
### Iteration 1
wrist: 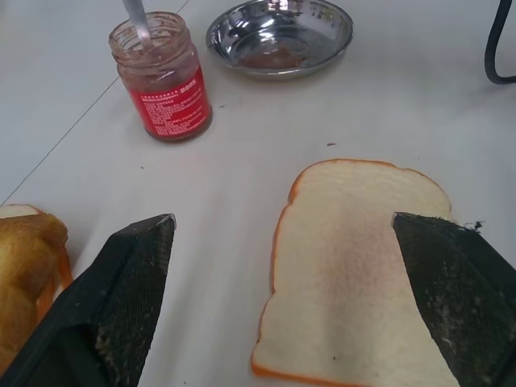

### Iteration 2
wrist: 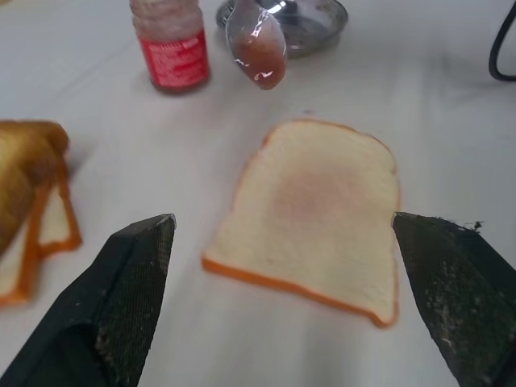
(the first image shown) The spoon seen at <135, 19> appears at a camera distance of 0.196 metres.
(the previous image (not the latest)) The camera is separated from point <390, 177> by 0.200 metres.
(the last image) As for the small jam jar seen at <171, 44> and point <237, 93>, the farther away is point <237, 93>.
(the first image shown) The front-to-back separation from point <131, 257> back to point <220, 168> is 0.164 metres.
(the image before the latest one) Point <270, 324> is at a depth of 0.156 metres.
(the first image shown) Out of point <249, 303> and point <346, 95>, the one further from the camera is point <346, 95>.
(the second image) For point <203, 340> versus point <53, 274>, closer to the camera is point <203, 340>.
